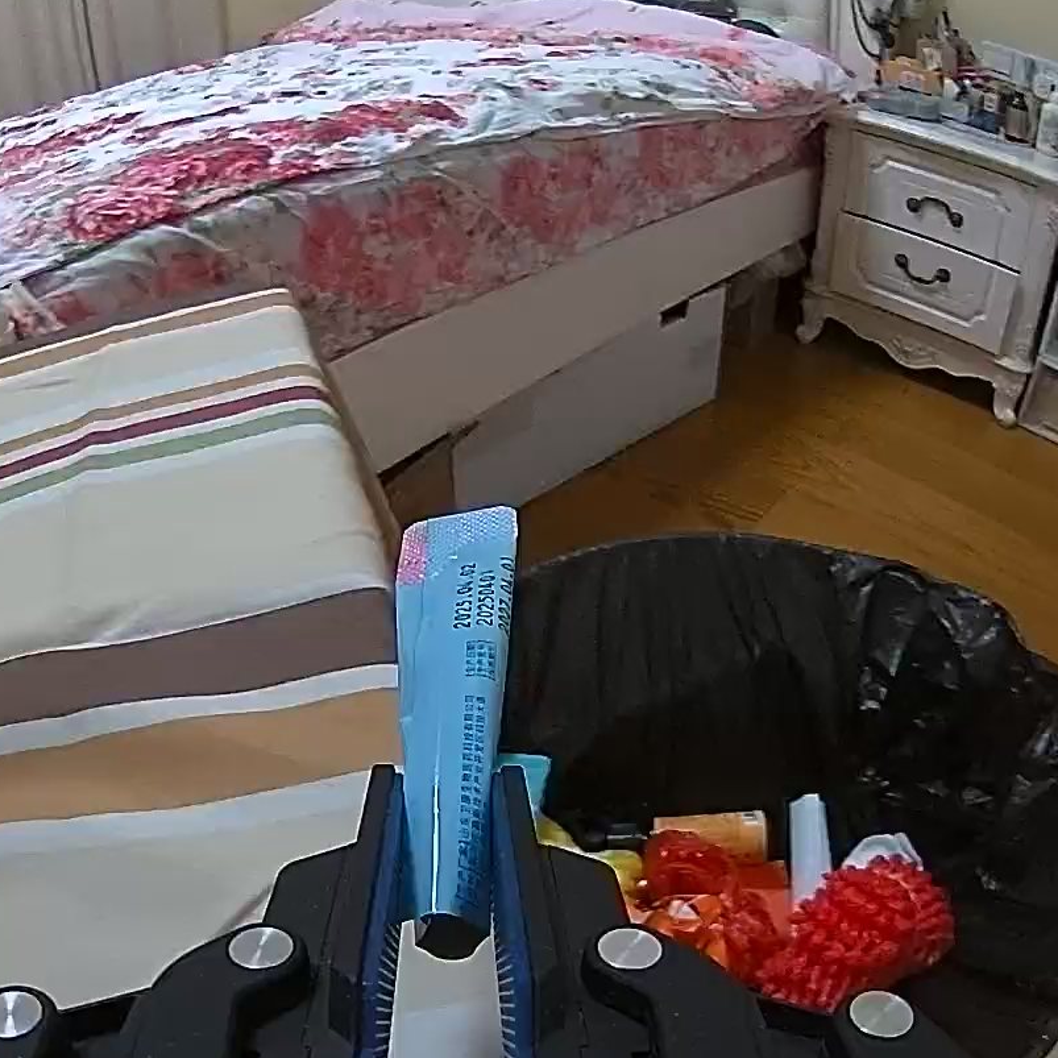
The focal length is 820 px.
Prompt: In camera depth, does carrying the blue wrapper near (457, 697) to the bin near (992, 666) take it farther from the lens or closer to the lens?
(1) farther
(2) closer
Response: 1

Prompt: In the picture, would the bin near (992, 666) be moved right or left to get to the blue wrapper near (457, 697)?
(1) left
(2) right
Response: 1

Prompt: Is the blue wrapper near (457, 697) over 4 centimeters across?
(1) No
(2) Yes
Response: 1

